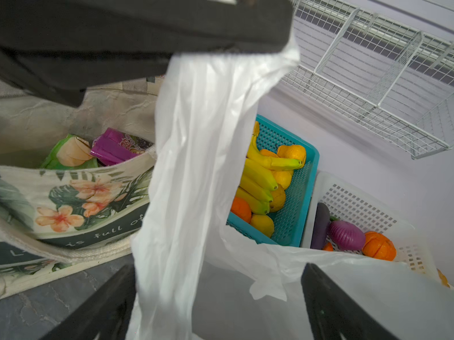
(1) Looking at the image, how far left or right of the fingertips is the purple packet at <119, 146> (centimeters)? Reply in plain English.
Solution: It's 14.3 centimeters to the left.
(2) What forward distance along the gripper's axis separates the fingertips from the cream canvas tote at <60, 207> (centimeters)? Reply in plain English.
Solution: 9.5 centimeters ahead.
(3) State whether the cream canvas tote at <60, 207> appears left or right of the gripper. Reply in plain English.
Solution: Left, as far as I can tell.
(4) In the direction the gripper is pointing, how far off is the purple packet at <119, 146> (centimeters)? Reply in plain English.
Solution: Estimated 20.5 centimeters.
(5) What's the left-right separation from the fingertips to the green packet at <69, 154> (centimeters)? Reply in plain English.
Solution: From here, 20.7 centimeters to the left.
